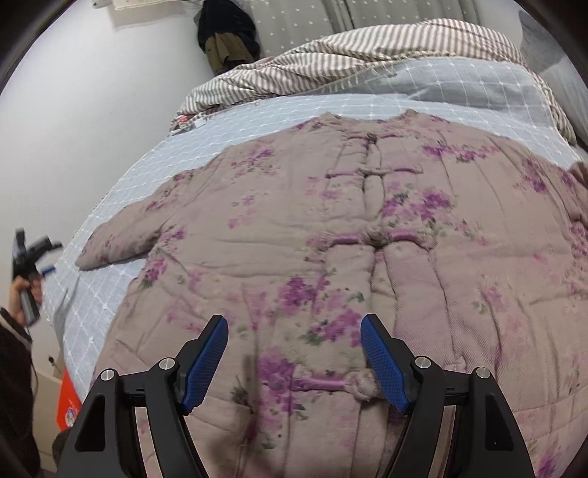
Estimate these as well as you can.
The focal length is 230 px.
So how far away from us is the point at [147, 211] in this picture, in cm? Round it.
roughly 35 cm
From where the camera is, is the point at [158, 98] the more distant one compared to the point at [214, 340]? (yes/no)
yes
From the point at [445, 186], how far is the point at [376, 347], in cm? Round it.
roughly 18 cm
